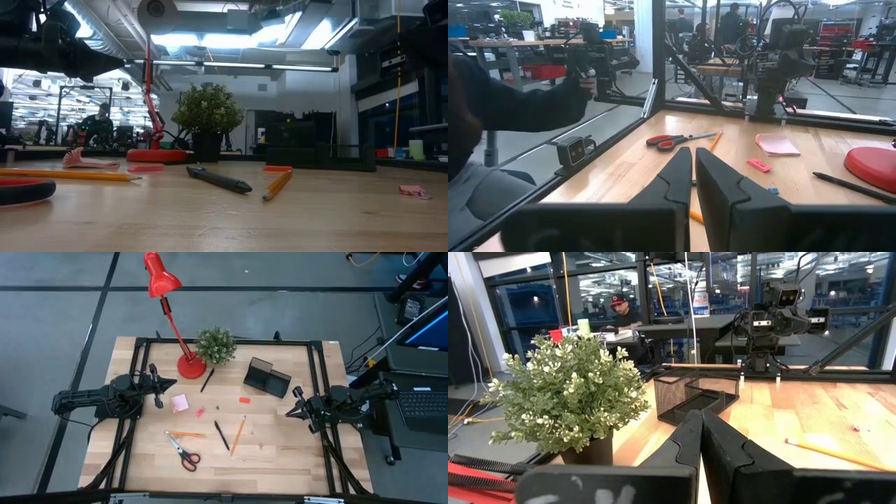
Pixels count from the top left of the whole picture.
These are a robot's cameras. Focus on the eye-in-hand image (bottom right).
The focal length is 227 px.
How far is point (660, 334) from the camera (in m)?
1.15
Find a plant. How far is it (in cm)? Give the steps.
Position in the image: (562, 395)
Edge pixels: (565, 336), (565, 451)
Span in the image = 451 - 336 = 115 px
True span ≈ 14.3 cm
Depth = focal length · true span / span in the image = 227 · 14.3 / 115 = 28.2 cm
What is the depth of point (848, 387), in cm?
62.5
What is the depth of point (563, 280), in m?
3.44
